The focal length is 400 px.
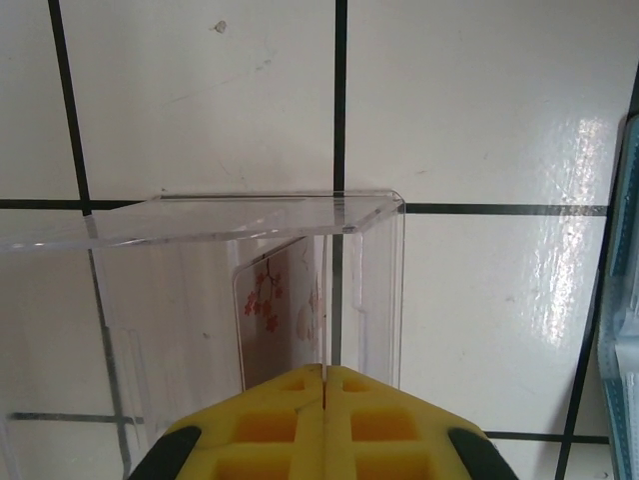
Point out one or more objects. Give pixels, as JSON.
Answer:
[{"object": "see-through box", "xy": [200, 225]}, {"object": "pale credit card", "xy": [275, 305]}]

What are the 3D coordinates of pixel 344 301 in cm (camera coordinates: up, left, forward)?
(-2.3, -1.1, 15.7)

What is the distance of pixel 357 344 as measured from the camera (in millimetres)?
162

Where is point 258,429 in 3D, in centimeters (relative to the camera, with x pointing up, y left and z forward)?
(-3.4, 1.1, 7.2)

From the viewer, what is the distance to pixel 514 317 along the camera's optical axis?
0.156m

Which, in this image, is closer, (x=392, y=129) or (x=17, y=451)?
(x=392, y=129)

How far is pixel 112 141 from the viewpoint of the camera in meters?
0.148

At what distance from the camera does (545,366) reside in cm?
16.0

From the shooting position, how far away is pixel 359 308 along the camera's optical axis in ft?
0.517

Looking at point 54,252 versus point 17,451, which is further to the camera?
point 17,451

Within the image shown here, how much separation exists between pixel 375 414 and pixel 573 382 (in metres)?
0.135

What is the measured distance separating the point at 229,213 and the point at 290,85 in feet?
0.164

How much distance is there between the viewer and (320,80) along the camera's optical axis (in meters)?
0.137

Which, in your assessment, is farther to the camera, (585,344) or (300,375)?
(585,344)

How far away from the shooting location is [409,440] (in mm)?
66

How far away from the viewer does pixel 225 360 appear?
6.62 inches

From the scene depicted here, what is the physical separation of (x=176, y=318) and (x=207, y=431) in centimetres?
11.1

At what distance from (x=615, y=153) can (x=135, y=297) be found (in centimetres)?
19.1
